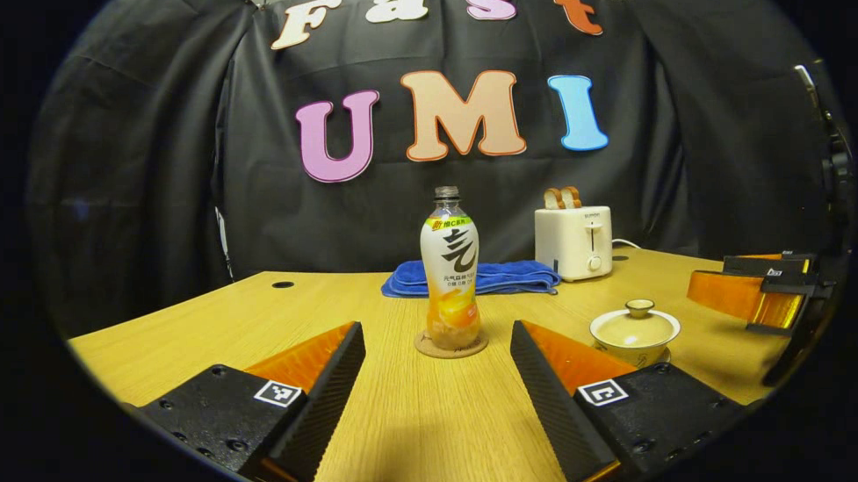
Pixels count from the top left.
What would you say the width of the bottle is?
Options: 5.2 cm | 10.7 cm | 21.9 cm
5.2 cm
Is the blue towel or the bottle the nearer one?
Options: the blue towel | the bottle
the bottle
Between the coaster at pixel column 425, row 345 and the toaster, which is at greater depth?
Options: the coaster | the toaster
the toaster
